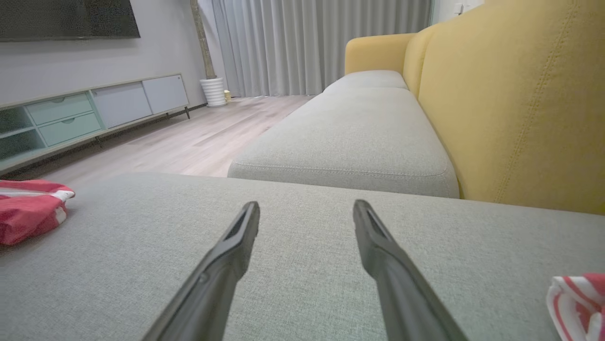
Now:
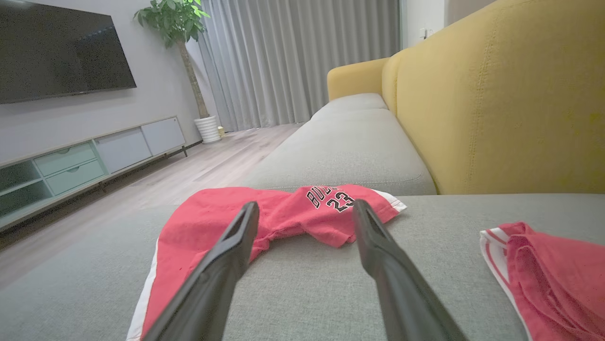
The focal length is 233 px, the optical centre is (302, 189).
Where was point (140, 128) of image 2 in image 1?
[141, 82]
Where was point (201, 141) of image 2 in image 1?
[205, 104]
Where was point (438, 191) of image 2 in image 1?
[462, 191]
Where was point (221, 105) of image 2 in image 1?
[230, 68]
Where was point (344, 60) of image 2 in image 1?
[366, 33]
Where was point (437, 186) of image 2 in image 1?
[461, 186]
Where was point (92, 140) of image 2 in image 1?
[90, 91]
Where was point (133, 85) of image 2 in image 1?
[137, 35]
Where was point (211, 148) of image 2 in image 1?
[215, 112]
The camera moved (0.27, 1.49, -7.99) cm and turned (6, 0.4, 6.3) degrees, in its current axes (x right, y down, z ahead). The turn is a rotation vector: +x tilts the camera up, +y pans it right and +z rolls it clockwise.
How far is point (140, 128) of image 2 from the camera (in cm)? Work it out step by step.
In image 1: (141, 82)
Lens distortion: small
Without the rotation = (141, 82) rotated by (-6, -0.4, -6.3) degrees = (136, 127)
Disparity in x = 136 - 140 = -4 px, too small to triangulate
Depth by eye ~ 229.0 cm
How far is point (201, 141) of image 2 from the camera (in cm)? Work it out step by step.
In image 1: (205, 104)
Lens distortion: small
Without the rotation = (205, 104) rotated by (-6, -0.4, -6.3) degrees = (199, 141)
Disparity in x = 199 - 201 = -2 px, too small to triangulate
Depth by eye ~ 361.7 cm
